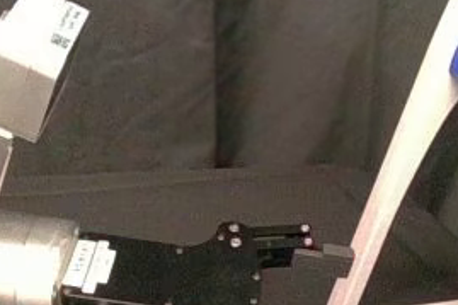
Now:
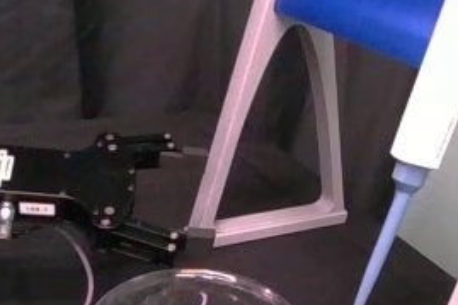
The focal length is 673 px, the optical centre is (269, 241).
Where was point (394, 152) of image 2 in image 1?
out of view
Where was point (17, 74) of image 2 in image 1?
[150, 118]
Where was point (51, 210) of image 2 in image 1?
out of view
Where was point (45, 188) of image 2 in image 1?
[148, 296]
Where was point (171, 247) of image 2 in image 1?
out of view
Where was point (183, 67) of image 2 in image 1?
[327, 115]
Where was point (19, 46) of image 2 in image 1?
[154, 89]
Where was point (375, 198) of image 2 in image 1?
out of view
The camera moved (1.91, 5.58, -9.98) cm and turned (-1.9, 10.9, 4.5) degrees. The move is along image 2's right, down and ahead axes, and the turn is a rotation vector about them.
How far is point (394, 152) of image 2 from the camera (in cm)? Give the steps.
Same point in image 1: out of view, so can't triangulate
Depth by eye ≈ 36.8 cm
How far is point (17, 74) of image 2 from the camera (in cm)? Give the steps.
Same point in image 1: (150, 118)
Lens distortion: small
Without the rotation = (150, 118) rotated by (1.9, -10.9, -4.5) degrees = (-1, 103)
Shift in y = 103 - 74 = 29 px
Pixels from centre = 103 - 241 = -138 px
Depth = (focal length · move down - pixels from centre · move ahead) / shift = (673 · 5.58 - (-138) · (-9.98)) / 29 = (3755.34 - 1377.24) / 29 = 2378.1 / 29 = 82.0 cm
